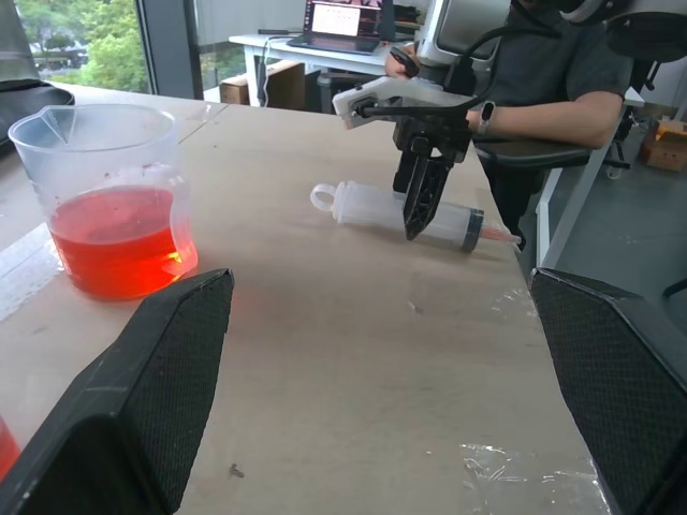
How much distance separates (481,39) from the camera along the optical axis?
0.977 feet

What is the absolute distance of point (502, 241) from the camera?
373mm

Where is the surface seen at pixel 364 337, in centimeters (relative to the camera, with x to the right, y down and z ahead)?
(1.0, 4.5, 26.3)

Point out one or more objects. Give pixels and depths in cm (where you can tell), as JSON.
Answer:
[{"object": "seated person", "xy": [559, 98], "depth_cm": 91.0}, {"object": "syringe", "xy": [371, 206], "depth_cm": 37.0}, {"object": "beaker", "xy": [106, 194]}]

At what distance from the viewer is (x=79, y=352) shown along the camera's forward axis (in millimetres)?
247

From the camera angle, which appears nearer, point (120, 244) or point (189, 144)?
point (120, 244)

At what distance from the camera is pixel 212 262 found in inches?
12.69

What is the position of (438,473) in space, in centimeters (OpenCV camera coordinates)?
(4.1, 9.5, 19.4)

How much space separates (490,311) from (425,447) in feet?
0.39

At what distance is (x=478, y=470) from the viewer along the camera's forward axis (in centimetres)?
19.8

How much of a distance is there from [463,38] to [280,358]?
253 millimetres

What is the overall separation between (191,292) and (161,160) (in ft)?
0.70

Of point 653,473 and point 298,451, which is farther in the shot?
point 298,451

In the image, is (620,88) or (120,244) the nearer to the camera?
(120,244)

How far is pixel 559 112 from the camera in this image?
851mm

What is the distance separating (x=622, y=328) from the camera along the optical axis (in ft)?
0.23

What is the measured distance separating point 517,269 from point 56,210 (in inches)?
12.66

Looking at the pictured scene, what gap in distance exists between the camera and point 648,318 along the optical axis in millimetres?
70
